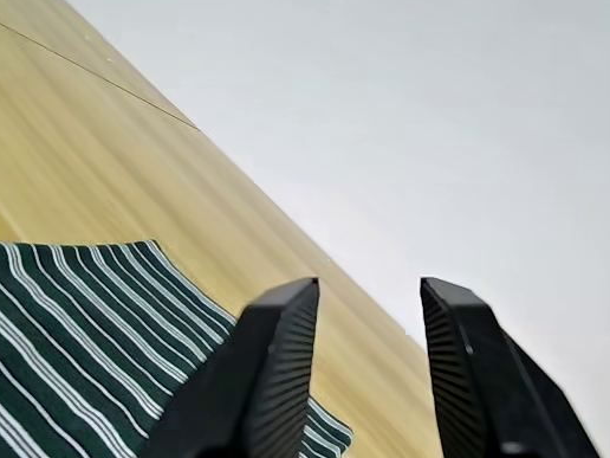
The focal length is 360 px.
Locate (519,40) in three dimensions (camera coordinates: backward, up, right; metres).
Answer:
(-0.561, 0.293, 0.335)

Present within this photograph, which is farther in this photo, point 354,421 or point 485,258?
point 485,258

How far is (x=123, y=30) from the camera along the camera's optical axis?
2.534 feet

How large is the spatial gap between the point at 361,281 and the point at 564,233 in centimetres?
33.0

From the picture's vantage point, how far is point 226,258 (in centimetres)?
44.8

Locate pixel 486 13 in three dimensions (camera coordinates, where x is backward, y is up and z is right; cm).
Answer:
(-57.8, 34.1, 28.9)

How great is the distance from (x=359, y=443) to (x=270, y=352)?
0.326 m

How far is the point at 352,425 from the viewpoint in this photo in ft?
1.117

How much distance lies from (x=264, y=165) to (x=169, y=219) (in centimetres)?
30.0

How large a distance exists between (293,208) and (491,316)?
24.35 inches

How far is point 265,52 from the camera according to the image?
0.691 metres

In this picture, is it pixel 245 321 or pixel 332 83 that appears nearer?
pixel 245 321

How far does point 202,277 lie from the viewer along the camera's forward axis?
381 millimetres

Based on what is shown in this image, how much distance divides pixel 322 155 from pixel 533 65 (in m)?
0.362

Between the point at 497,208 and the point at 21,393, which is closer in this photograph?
the point at 21,393

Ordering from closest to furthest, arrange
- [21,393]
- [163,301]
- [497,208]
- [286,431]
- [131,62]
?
1. [286,431]
2. [21,393]
3. [163,301]
4. [497,208]
5. [131,62]

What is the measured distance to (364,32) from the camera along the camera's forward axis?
635mm

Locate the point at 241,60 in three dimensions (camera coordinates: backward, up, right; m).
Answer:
(-0.706, 0.307, -0.114)

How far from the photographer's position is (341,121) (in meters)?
0.650

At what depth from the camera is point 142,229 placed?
1.246 feet

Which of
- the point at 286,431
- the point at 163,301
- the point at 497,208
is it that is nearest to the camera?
the point at 286,431

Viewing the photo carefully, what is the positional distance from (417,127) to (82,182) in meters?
0.484

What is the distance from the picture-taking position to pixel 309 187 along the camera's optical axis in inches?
26.41
